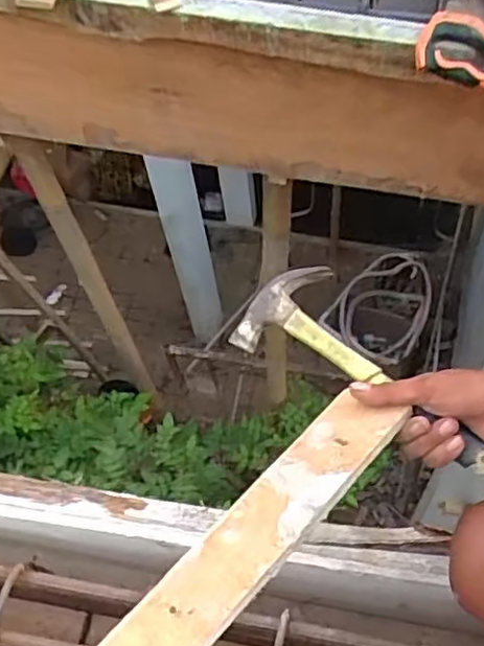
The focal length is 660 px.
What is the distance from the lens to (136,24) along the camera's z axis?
1.169m

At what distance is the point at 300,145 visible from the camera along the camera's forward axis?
1317mm

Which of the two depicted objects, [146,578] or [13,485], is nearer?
[13,485]

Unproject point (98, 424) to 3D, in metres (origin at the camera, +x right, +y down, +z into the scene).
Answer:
(-0.472, 0.347, 2.234)

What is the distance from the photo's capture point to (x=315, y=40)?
1.110 meters

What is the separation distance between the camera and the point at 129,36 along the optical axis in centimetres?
118.9

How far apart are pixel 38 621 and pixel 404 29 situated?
3.376ft

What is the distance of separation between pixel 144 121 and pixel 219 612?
1.073 m

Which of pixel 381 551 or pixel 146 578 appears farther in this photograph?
pixel 146 578

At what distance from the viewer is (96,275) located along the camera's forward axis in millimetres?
2131

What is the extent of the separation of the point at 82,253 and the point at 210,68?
0.889 m

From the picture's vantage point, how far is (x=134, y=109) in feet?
4.382

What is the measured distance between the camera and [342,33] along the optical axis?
1101 millimetres

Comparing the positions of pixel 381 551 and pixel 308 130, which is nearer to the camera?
pixel 381 551

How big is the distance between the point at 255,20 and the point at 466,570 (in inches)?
36.78

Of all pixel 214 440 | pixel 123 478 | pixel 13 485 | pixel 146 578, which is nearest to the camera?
pixel 13 485

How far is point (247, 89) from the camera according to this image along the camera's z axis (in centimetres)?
126.2

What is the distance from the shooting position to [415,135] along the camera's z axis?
1.215 metres

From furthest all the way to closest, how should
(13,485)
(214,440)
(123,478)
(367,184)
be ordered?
(214,440) > (123,478) > (367,184) > (13,485)

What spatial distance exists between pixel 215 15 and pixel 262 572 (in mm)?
934

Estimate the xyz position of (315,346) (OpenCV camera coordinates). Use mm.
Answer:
(72, 25, 646)

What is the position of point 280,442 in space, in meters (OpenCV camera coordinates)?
(0.138, 0.429, 2.320)

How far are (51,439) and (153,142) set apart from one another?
1098mm
